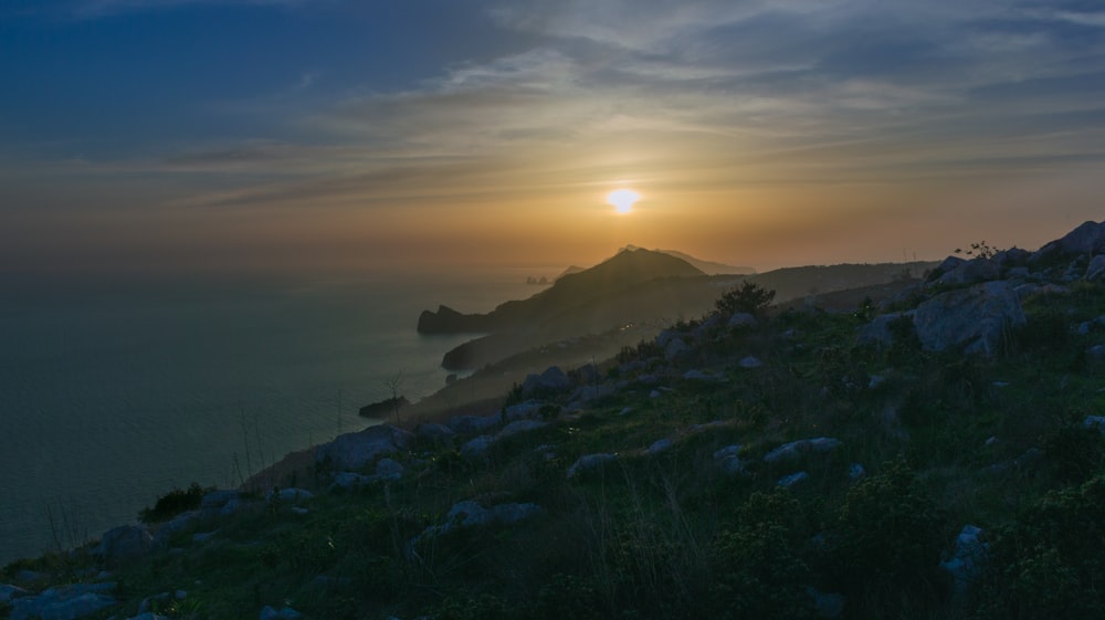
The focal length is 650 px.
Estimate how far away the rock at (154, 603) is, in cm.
589.1
